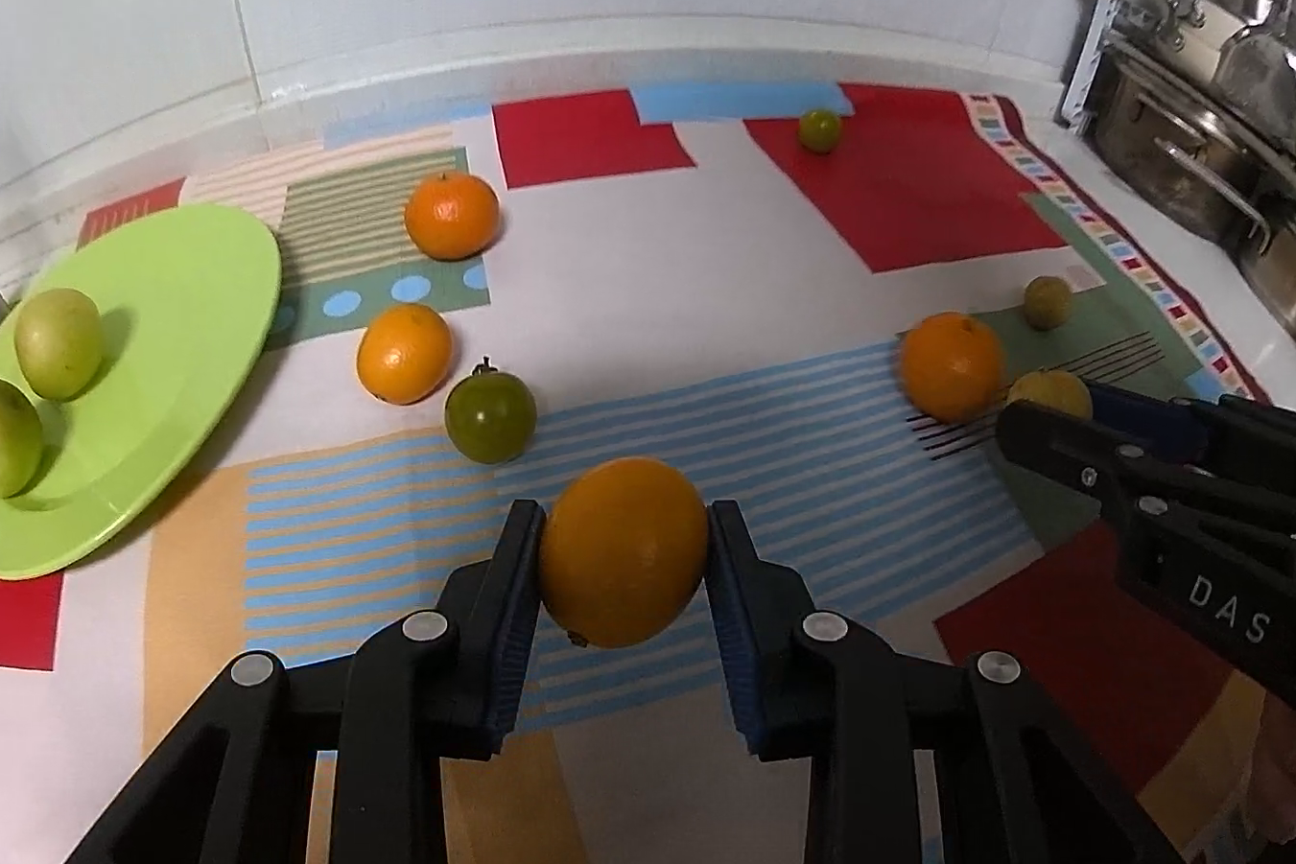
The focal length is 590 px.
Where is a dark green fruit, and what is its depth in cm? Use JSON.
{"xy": [492, 418], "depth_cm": 16.8}
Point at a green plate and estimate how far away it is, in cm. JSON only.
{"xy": [152, 368], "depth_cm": 19.4}
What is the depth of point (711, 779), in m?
0.119
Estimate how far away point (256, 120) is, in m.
0.289
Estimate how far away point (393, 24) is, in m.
0.291
